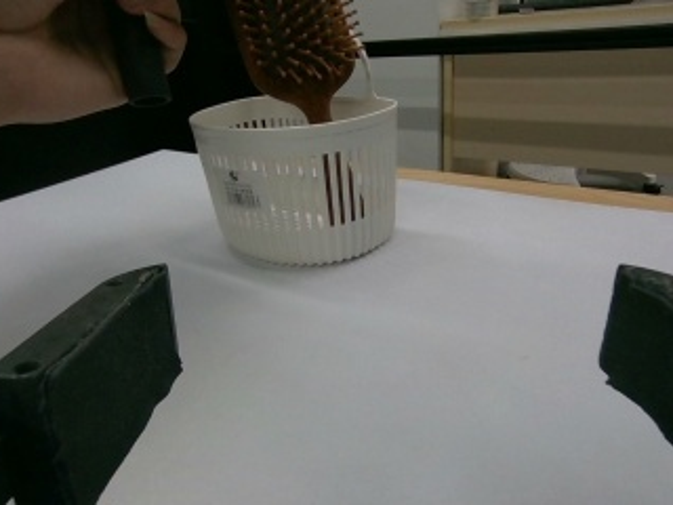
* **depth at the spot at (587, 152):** 1308 mm.
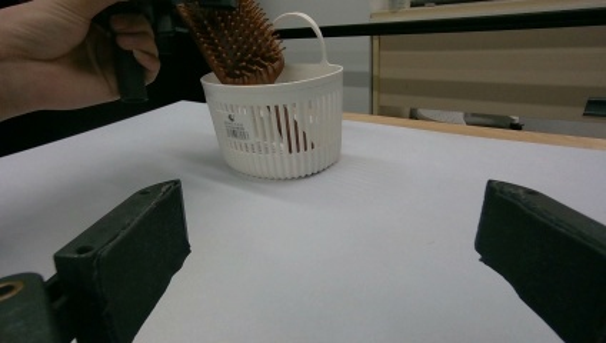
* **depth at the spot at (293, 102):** 288 mm.
